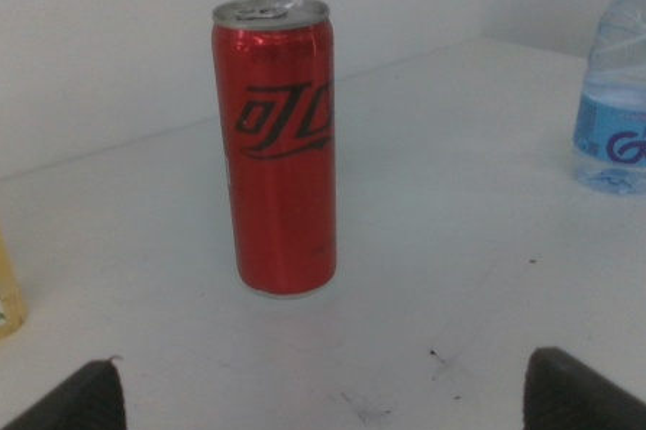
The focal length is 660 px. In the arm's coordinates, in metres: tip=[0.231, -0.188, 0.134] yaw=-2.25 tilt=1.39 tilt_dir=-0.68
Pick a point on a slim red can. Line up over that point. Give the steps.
Slim red can: at (273, 31)
Going straight down, the gripper lands: below the picture
Gap right in the picture: about -0.014 m
Gap up in the picture: about 0.198 m
Picture right, in the arm's axes = (cos(yaw), sin(yaw)) = (cos(-2.25), sin(-2.25)) = (-0.628, -0.778)
Picture up, in the arm's axes = (-sin(yaw), cos(yaw)) = (0.778, -0.628)
Move = gap right * picture right + gap up * picture up = -0.014 * (-0.628, -0.778) + 0.198 * (0.778, -0.628) = (0.163, -0.113) m
Goal = tip + move = (0.231, -0.188) + (0.163, -0.113) = (0.394, -0.301) m
Length of the move = sqrt(0.163^2 + (-0.113)^2) = 0.198 m
Lined up before moving (within 0.02 m)? 0.198 >= 0.02, so no
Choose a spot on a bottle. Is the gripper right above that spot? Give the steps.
Bottle: at (639, 81)
Going straight down, the gripper lands: below the picture
Gap right in the picture: about 0.197 m
Gap up in the picture: about 0.294 m
Picture right, in the arm's axes = (cos(yaw), sin(yaw)) = (cos(-2.25), sin(-2.25)) = (-0.628, -0.778)
Picture up, in the arm's axes = (-sin(yaw), cos(yaw)) = (0.778, -0.628)
Move = gap right * picture right + gap up * picture up = 0.197 * (-0.628, -0.778) + 0.294 * (0.778, -0.628) = (0.105, -0.338) m
Goal = tip + move = (0.231, -0.188) + (0.105, -0.338) = (0.336, -0.526) m
Length of the move = sqrt(0.105^2 + (-0.338)^2) = 0.354 m
Lined up (within 0.02 m)? 0.354 >= 0.02, so no
